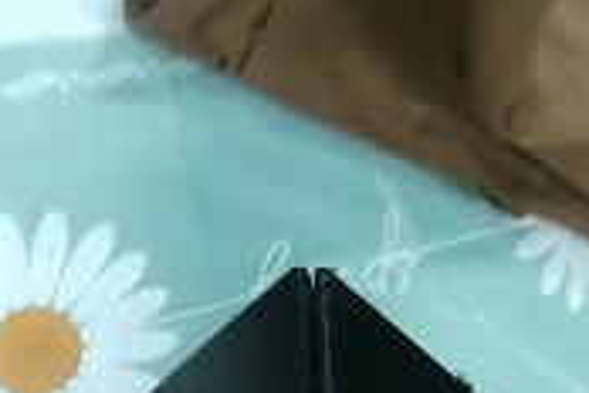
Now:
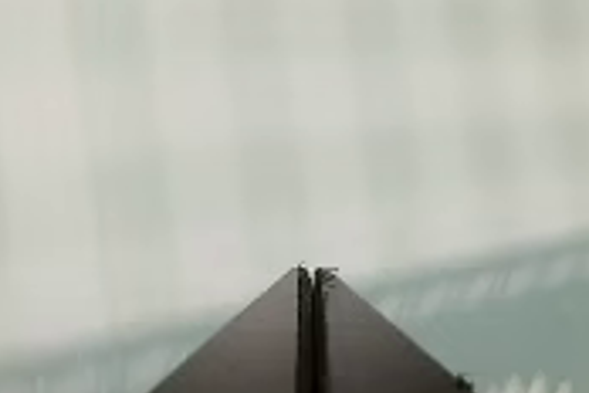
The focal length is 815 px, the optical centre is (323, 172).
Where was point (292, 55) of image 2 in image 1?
out of view
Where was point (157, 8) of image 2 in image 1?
out of view
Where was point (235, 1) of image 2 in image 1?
out of view
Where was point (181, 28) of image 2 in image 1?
out of view
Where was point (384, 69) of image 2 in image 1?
out of view
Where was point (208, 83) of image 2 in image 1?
out of view
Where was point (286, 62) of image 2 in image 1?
out of view
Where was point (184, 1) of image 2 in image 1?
out of view
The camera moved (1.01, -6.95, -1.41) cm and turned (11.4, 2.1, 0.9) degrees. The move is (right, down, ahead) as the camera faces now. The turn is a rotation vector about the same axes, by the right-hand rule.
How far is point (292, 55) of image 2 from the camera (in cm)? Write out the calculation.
Same point in image 1: out of view, so can't triangulate
Estimated depth ≈ 46.6 cm
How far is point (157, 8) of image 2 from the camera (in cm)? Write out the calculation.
Same point in image 1: out of view, so can't triangulate
Estimated depth ≈ 43.4 cm
